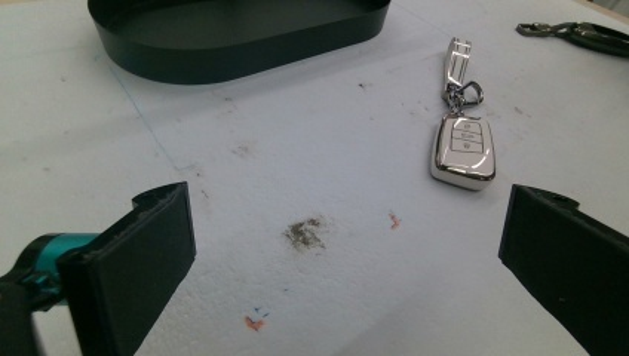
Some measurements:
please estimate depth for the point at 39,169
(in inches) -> Roughly 7.4 in.
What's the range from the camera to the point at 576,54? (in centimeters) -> Roughly 38.7 cm.
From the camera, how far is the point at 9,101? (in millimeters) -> Roughly 219 mm.
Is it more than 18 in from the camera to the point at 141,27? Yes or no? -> No.
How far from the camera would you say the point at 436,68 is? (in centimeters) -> Roughly 32.0 cm.
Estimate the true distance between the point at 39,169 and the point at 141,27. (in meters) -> Roughly 0.171 m.
